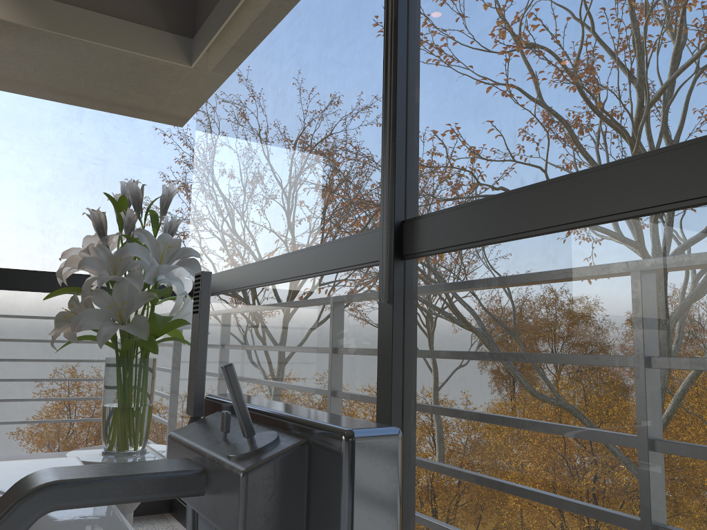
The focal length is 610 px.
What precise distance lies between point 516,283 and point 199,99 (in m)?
5.00

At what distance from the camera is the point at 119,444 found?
5.43 ft

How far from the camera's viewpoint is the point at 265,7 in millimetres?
6561

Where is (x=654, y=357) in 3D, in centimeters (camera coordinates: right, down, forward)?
(177, 58, 361)

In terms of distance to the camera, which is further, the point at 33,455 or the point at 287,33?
the point at 33,455

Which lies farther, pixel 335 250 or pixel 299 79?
pixel 299 79

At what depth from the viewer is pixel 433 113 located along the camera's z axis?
3.12 metres

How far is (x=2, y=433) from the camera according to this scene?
174 inches

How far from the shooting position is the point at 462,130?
10.1ft

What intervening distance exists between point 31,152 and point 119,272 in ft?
13.0

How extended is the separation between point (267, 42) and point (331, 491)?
13.8 ft

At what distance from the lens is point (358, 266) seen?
1588mm

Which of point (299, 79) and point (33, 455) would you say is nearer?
point (299, 79)

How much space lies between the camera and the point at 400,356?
4.57 feet

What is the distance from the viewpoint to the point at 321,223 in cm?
1915

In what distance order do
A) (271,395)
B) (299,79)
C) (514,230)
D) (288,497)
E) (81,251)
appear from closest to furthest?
1. (288,497)
2. (514,230)
3. (81,251)
4. (299,79)
5. (271,395)

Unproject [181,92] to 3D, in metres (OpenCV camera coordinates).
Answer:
(-2.50, -2.43, 8.92)

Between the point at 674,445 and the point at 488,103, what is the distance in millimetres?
2219

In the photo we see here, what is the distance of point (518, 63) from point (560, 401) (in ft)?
33.3

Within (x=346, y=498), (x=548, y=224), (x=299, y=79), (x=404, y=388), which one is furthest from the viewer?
(x=404, y=388)

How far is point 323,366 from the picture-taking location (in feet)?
10.9

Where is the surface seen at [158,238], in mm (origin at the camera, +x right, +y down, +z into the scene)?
(-553, -58, 1737)

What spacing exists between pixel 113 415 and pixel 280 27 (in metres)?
3.32
